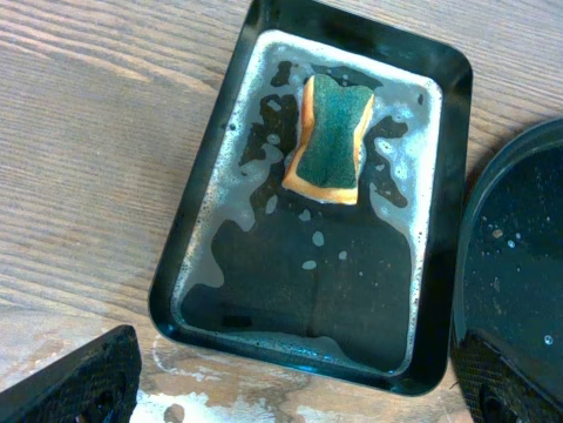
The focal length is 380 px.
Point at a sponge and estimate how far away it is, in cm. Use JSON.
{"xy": [321, 176], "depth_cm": 27.0}
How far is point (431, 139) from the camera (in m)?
0.325
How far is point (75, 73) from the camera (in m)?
0.291
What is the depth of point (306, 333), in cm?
26.1
